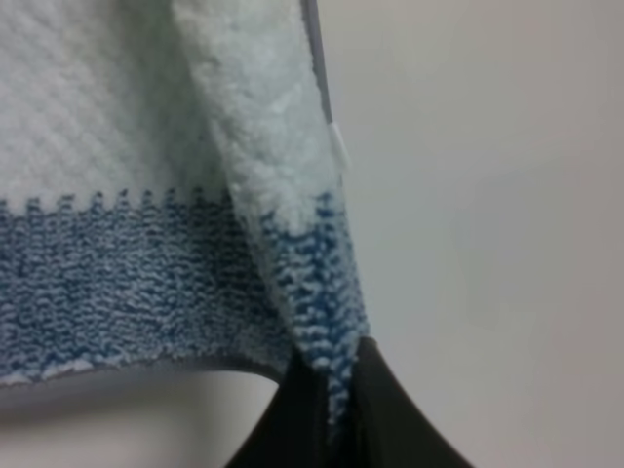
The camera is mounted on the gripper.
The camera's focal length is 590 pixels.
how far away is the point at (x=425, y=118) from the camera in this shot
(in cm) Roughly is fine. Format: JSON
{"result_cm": 27}

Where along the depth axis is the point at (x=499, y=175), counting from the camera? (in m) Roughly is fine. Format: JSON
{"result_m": 0.29}

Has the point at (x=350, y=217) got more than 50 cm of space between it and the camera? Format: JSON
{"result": false}

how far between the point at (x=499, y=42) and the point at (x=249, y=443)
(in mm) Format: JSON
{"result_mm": 249}

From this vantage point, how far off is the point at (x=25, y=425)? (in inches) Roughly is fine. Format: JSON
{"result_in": 8}

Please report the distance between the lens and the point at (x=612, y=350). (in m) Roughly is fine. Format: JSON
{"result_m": 0.34}

